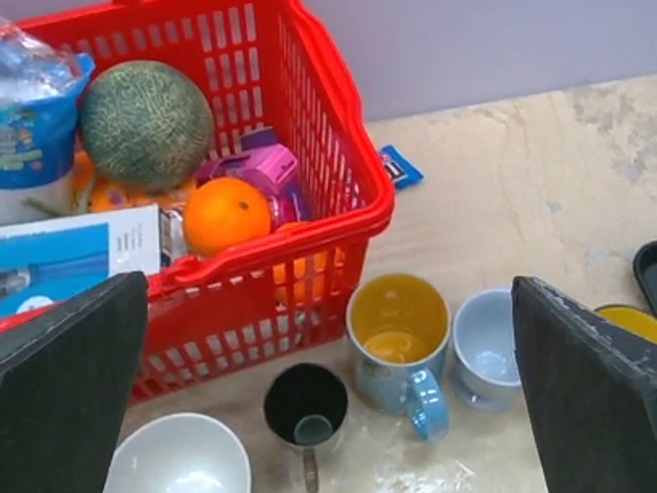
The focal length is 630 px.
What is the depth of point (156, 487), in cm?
51.0
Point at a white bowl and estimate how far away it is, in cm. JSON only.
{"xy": [174, 488], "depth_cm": 52.1}
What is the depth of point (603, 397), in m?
0.095
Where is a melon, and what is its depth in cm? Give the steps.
Location: (145, 122)
Opposite edges: (82, 127), (214, 127)
Size in the image = 214 - 82 = 132 px
Real size: about 11.2 cm
Distance = focal length * real size / size in the image = 630 * 11.2 / 132 = 53.5 cm
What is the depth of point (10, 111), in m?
0.485
